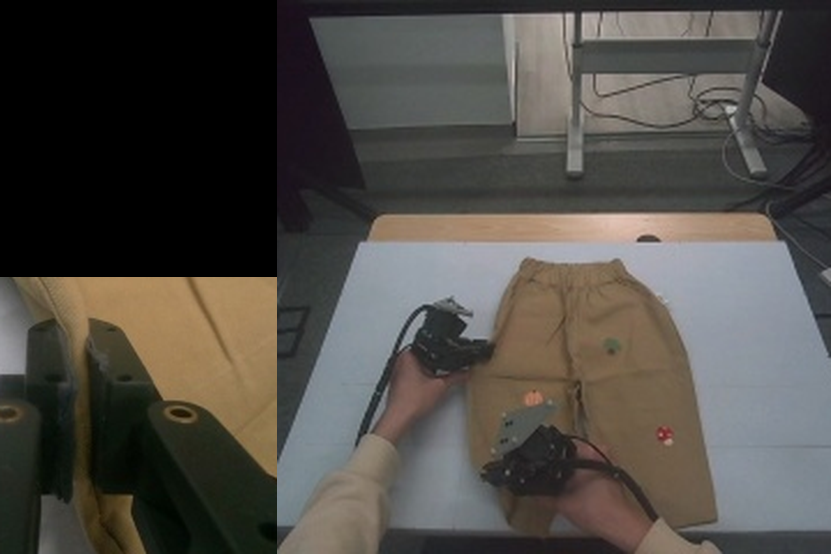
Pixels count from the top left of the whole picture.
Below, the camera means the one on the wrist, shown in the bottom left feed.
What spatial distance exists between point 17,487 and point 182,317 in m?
0.08

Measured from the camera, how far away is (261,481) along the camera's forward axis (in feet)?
0.22

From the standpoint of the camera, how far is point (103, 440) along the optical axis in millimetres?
88

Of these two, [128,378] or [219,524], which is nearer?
[219,524]

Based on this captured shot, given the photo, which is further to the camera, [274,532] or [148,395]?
[148,395]

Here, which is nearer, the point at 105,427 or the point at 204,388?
the point at 105,427

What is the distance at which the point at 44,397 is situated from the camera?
0.08 m

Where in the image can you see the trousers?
[246,290]

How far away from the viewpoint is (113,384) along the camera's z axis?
8.5 centimetres

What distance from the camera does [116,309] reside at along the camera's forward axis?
118mm

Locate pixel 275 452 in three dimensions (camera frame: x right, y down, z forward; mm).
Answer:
(35, 10, 121)

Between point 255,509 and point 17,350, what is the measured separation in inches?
2.89

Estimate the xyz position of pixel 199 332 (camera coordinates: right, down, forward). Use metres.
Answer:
(0.017, -0.025, 0.126)

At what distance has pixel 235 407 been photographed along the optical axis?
0.12 meters

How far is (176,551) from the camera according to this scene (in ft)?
0.25

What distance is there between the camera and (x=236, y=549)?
0.06 m
